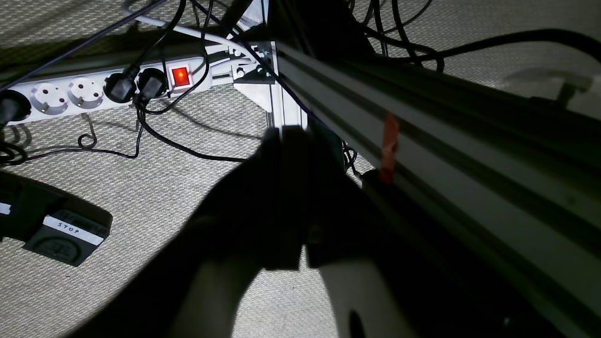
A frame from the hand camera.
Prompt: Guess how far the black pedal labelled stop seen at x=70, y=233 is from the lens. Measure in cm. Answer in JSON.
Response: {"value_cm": 58.1}

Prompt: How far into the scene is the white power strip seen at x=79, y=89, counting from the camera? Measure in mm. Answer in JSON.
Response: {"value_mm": 440}

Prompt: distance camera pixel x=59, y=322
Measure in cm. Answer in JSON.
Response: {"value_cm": 71.0}

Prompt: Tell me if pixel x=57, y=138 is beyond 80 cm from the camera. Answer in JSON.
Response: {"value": false}

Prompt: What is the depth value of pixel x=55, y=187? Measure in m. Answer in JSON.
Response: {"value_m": 0.566}

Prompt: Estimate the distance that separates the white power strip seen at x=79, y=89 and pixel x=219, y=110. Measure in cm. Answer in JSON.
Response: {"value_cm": 21.9}

